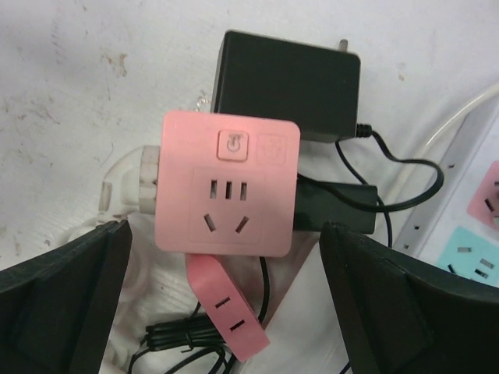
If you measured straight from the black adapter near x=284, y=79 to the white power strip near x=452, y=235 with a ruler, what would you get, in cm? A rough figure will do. approximately 13 cm
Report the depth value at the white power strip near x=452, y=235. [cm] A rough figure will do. approximately 19 cm
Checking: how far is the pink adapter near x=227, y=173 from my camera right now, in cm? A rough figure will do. approximately 14 cm
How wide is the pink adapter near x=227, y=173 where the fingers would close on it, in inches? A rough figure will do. approximately 2 in
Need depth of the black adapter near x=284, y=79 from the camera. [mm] approximately 163 mm
